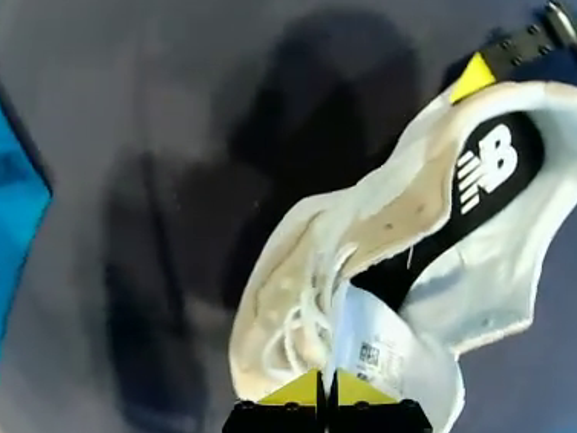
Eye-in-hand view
Operator: Give the depth of the surface at <559, 121> relative to the camera. (Unit: centimetres) A rough figure will do.
Robot: 12
Operator: distance from camera to the surface at <518, 141>, in centimetres? A rough figure will do.
Robot: 16
Operator: what is distance of the surface at <570, 348> to the camera
(Unit: centimetres) A rough figure will do.
Robot: 23
Operator: closer one? the surface at <545, 415> / the surface at <274, 334>
Robot: surface at <274, 334>
Operator: Distance of the surface at <435, 323> from the lens, in centimetres? A rough figure will do.
Robot: 17
Operator: At what distance from the camera does the surface at <237, 60> appear, in centimetres? A rough figure will do.
Robot: 21
Operator: Please compute the straight-line distance between the surface at <545, 415> and the surface at <237, 60>. (Unit: centimetres) A rough figure will do.
Robot: 51
Operator: Any idea how far the surface at <570, 348> is from the surface at <435, 323>, in centimetres? A rough figure will do.
Robot: 25
